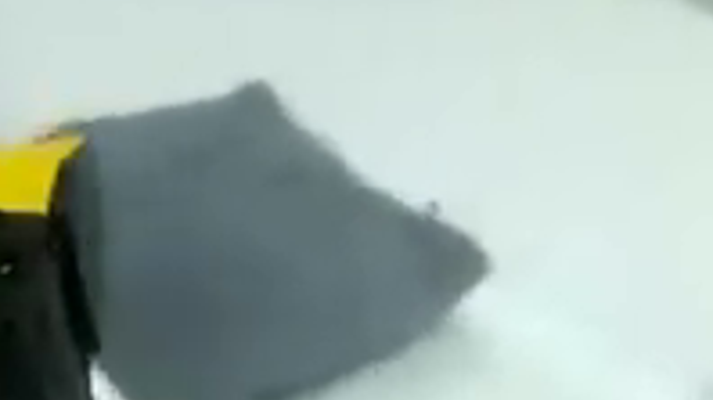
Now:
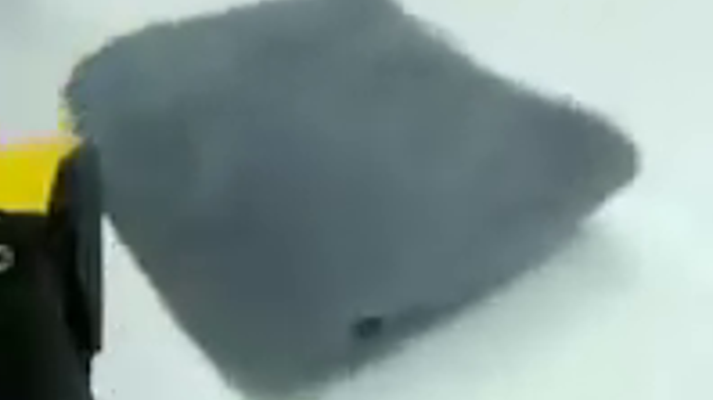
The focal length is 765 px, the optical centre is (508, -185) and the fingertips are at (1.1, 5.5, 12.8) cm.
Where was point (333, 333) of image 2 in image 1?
[235, 397]
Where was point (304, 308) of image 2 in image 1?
[210, 373]
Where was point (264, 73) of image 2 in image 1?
[170, 172]
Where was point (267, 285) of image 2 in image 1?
[180, 351]
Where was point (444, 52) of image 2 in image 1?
[329, 162]
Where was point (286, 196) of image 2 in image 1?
[192, 280]
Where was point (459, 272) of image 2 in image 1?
[340, 351]
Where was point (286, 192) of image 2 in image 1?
[192, 277]
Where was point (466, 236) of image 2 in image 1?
[346, 321]
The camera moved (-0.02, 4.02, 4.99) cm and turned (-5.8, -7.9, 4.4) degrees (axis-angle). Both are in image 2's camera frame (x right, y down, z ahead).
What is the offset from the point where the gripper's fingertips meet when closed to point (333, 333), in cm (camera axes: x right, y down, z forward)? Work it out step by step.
In image 1: (235, 397)
Lens distortion: too large to triangulate
Estimated depth: about 20.2 cm
Right of the camera: about -5.7 cm
Down from the camera: about 16.8 cm
From the fingertips = (right, down, depth) - fingertips = (-5.7, 16.8, 20.2) - (1.1, 5.5, 12.8) = (-6.8, 11.3, 7.4) cm
Between the fingers? no
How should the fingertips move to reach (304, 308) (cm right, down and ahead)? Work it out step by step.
In image 1: (210, 373)
Lens distortion: too large to triangulate
Estimated depth: about 20.4 cm
Right of the camera: about -6.6 cm
Down from the camera: about 16.0 cm
From the fingertips = (right, down, depth) - fingertips = (-6.6, 16.0, 20.4) - (1.1, 5.5, 12.8) = (-7.7, 10.5, 7.6) cm
Between the fingers? no
